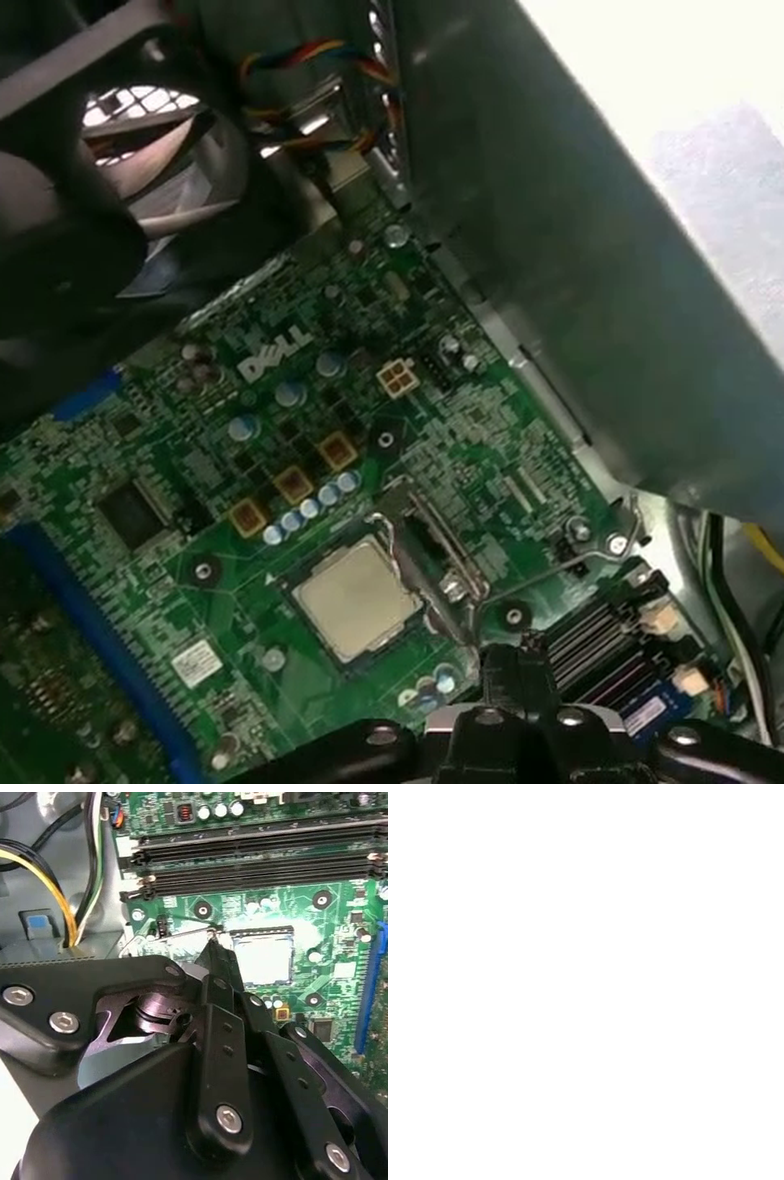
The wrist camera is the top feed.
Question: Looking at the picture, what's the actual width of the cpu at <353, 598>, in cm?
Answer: About 3.3 cm

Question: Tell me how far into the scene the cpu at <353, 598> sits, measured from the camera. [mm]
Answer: About 215 mm

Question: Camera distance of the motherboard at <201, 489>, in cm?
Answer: About 21.8 cm

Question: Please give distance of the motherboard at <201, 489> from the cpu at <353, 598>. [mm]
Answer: About 63 mm

